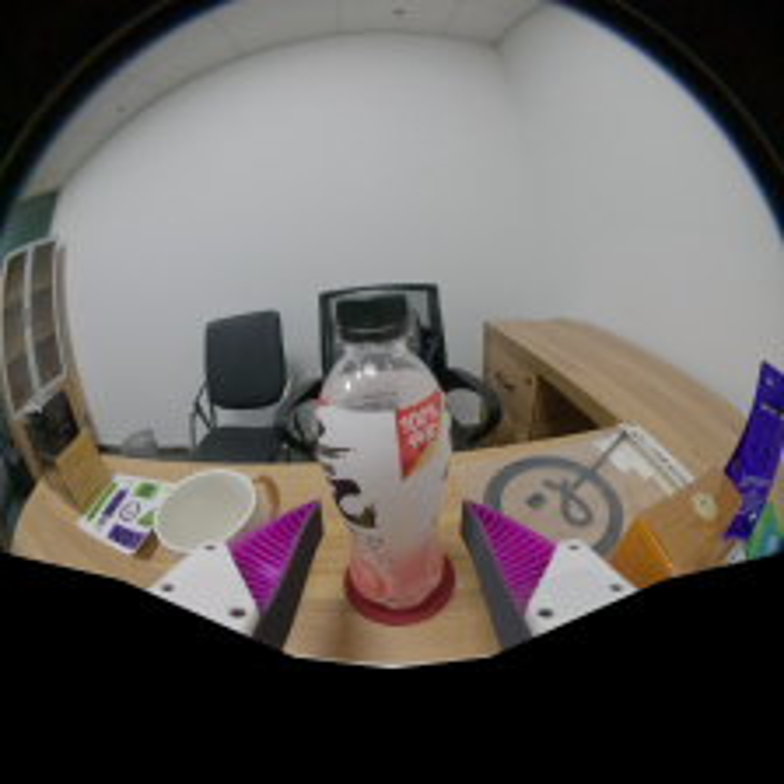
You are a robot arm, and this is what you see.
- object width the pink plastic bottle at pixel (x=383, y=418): 5.9 cm
